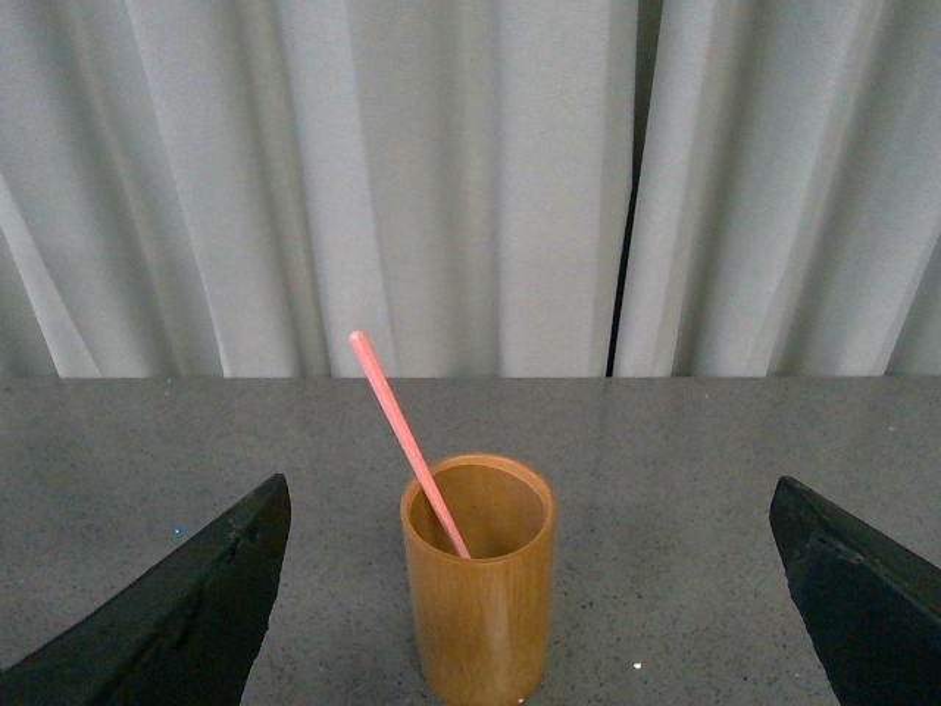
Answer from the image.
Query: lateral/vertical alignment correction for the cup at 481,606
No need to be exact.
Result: left: 3 mm; down: 182 mm
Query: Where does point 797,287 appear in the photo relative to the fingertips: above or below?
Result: above
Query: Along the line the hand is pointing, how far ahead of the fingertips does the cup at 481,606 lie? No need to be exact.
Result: 115 mm
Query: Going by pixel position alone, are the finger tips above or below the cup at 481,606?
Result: above
